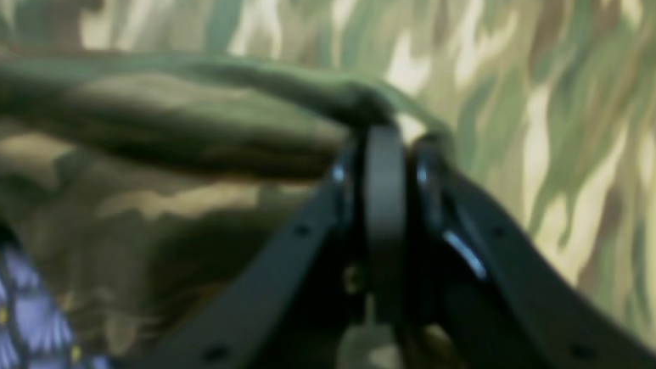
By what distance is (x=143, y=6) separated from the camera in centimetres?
23.2

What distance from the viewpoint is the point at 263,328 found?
0.208ft

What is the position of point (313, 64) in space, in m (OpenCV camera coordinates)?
(-0.005, -0.052, 0.208)

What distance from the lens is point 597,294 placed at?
160mm

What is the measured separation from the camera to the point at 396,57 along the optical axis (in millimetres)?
200

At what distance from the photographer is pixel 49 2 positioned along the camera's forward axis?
9.58 inches

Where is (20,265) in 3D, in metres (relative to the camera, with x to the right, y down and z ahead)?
(-0.128, 0.035, 0.220)

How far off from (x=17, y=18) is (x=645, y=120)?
286 millimetres

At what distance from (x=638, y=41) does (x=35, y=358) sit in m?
0.282

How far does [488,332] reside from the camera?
0.071 m

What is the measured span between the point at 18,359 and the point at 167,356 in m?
0.190

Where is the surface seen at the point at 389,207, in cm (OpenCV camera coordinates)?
(1.3, 0.5, 9.2)

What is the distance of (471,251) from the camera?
77 millimetres

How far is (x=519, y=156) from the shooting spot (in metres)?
0.178

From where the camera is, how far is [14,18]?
246 mm
